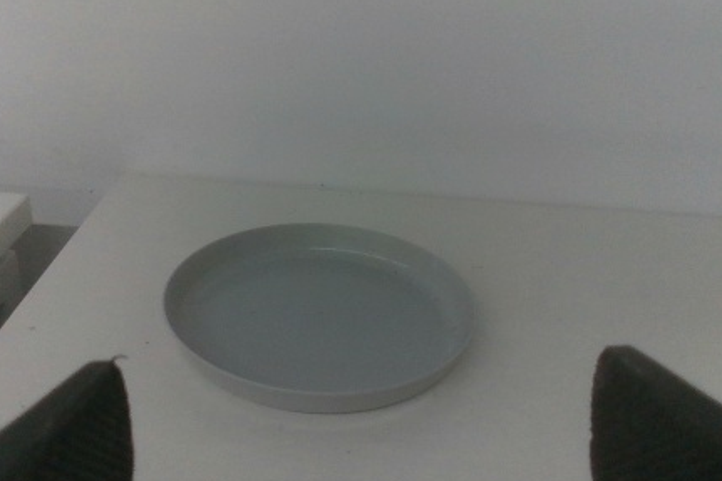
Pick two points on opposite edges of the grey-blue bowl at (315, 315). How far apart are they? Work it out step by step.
Actual span ≈ 17.9 cm
Edges: (166, 318), (473, 318)
Span in pixels = 473 − 166 = 307 px
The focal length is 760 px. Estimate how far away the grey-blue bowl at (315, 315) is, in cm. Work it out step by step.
Depth = focal length × actual span ÷ span in pixels = 760 × 17.9 ÷ 307 = 44.3 cm
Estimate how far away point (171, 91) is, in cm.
61.2
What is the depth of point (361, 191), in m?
0.638
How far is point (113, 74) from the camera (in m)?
0.607
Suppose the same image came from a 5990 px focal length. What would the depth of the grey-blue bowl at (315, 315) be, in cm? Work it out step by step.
Depth = focal length × actual span ÷ span in pixels = 5990 × 17.9 ÷ 307 = 349.3 cm
